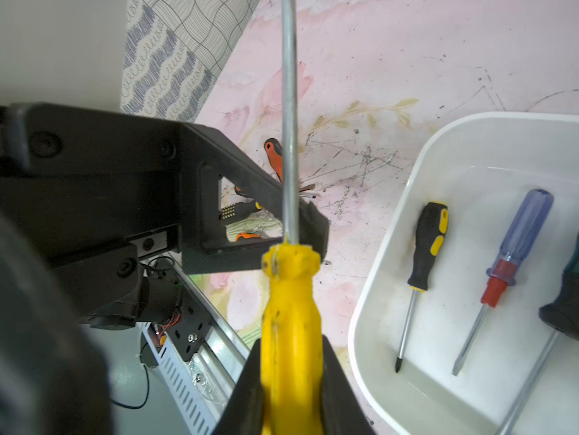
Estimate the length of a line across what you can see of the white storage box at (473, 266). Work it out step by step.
True size ≈ 24.9 cm
Edge pixels: (379, 413), (570, 116)
Apparent size = √((570 - 379)² + (413 - 116)²) = 353 px
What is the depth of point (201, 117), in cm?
61.4
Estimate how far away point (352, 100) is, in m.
0.383
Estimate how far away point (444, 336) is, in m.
0.232
